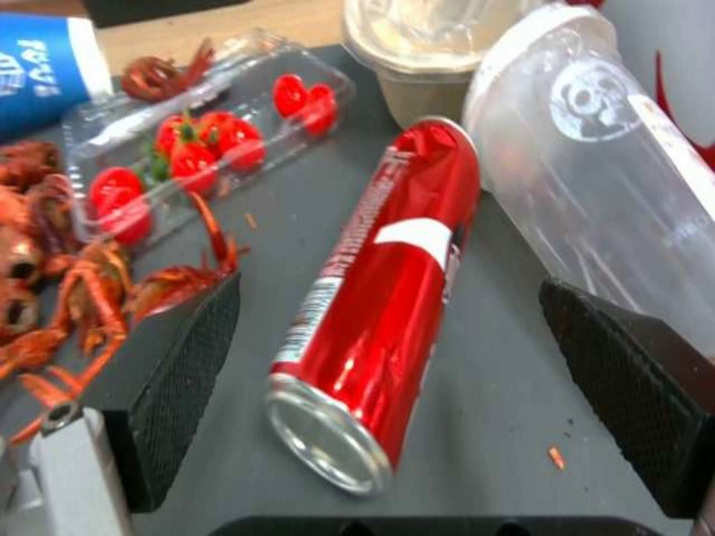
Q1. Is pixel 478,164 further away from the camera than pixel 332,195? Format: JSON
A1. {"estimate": false}

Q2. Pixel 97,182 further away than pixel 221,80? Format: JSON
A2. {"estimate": false}

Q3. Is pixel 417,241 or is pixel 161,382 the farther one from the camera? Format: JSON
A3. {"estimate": "pixel 417,241"}

